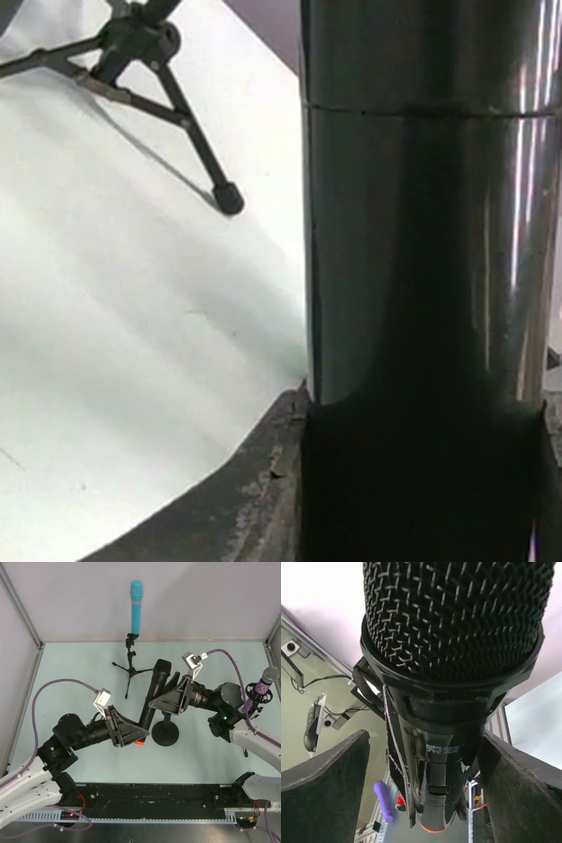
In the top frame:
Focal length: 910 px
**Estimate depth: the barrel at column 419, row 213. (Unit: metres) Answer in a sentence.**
In camera coordinates, the barrel at column 419, row 213 has a depth of 0.107 metres.

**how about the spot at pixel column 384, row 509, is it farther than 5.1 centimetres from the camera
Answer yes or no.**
yes

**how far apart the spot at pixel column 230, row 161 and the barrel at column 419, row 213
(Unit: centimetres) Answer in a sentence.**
The barrel at column 419, row 213 lies at a distance from the spot at pixel column 230, row 161 of about 54.4 centimetres.

